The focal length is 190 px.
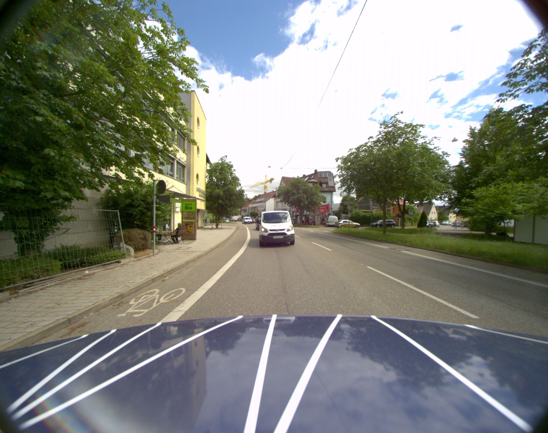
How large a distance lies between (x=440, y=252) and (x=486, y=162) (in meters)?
14.7

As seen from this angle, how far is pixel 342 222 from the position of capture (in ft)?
104

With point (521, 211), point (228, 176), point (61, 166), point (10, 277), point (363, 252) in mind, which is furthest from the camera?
point (228, 176)

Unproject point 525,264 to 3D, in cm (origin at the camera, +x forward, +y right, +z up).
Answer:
(638, 831, -151)

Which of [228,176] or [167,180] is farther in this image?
[228,176]

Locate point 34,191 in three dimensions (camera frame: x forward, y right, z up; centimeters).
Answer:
(447, -560, 63)

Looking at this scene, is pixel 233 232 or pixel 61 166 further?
pixel 233 232

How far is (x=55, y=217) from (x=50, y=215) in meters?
0.67

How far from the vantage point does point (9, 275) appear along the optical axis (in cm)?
430

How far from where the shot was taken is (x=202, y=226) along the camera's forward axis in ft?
94.1

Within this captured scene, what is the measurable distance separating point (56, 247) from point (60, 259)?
1230mm

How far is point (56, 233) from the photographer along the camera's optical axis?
522cm

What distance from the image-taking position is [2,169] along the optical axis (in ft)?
14.1

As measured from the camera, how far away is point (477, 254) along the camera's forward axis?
7.91 meters

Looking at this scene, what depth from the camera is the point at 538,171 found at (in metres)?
6.38

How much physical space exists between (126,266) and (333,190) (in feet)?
129

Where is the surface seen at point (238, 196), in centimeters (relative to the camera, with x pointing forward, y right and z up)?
(2783, -534, 325)

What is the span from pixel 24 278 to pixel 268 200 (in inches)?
2481

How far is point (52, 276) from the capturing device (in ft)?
16.1

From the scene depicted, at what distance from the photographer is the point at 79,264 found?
6391mm

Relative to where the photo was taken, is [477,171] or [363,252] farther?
[477,171]

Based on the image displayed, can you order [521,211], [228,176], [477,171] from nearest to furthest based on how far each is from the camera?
[521,211], [477,171], [228,176]

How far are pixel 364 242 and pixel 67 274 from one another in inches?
578
